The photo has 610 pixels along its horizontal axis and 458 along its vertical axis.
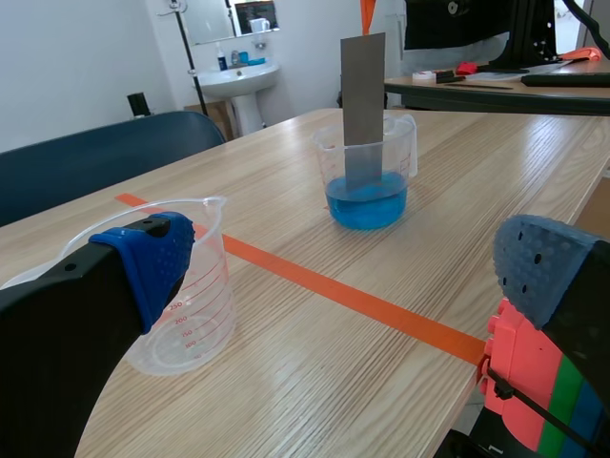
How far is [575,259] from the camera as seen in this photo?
0.244 feet

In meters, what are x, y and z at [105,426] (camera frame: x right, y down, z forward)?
(-0.113, 0.106, 0.207)

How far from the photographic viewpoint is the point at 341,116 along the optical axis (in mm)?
809

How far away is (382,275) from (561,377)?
0.142 metres

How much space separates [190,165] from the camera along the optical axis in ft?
2.106

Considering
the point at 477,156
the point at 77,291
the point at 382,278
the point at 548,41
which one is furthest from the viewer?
the point at 548,41

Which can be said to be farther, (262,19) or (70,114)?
(262,19)

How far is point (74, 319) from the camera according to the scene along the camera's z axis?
73 millimetres

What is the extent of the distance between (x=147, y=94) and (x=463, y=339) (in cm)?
255.0

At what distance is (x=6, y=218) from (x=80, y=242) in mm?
482

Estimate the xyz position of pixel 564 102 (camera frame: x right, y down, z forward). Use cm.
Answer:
(47.6, -24.8, 68.9)

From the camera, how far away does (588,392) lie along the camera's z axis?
16.2 cm

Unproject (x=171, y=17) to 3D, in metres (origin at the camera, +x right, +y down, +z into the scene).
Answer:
(-0.836, -1.328, 2.259)

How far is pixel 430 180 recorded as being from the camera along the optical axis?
0.441m

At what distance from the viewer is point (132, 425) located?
0.672ft

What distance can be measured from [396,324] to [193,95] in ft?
8.452

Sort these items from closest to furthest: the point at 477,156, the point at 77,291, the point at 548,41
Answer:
1. the point at 77,291
2. the point at 477,156
3. the point at 548,41

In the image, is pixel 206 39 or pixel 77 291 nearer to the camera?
pixel 77 291

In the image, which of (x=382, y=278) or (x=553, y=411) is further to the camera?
(x=382, y=278)

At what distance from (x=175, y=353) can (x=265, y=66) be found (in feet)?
8.779

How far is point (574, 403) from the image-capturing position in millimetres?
167

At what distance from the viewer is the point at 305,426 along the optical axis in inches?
7.49

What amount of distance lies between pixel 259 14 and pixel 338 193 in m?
2.601
